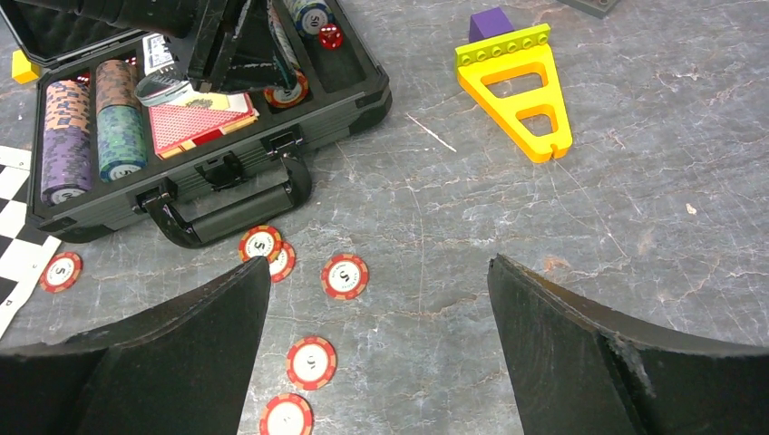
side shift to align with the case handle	Left 0.09 m.
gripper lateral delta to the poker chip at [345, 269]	Left 0.03 m.
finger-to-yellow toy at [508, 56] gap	0.33 m.
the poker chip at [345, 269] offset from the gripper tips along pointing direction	0.10 m.
